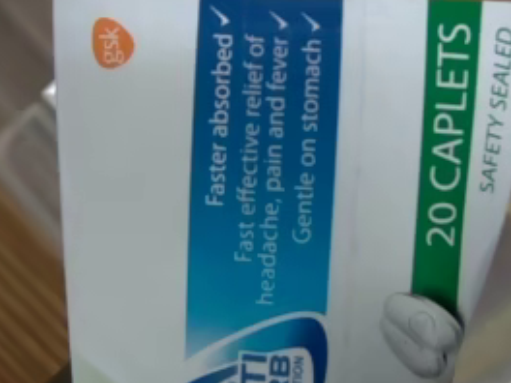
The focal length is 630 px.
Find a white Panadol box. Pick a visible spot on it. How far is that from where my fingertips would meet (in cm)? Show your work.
Where the fingertips would meet: pixel (261, 377), depth ~ 9.5 cm
White Panadol box: pixel (293, 120), depth ~ 6.6 cm
Ahead = object depth - fingertip depth = 6.6 - 9.5 = -2.9 cm
Right of the fingertips ~ 0.3 cm
Down from the fingertips ~ -3.8 cm
Straight-line distance = sqrt(ahead**2 + right**2 + down**2) = sqrt((-2.9)**2 + 0.3**2 + (-3.8)**2) = 4.8 cm
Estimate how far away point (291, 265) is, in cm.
6.9
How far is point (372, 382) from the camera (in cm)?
7.0
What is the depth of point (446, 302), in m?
0.069
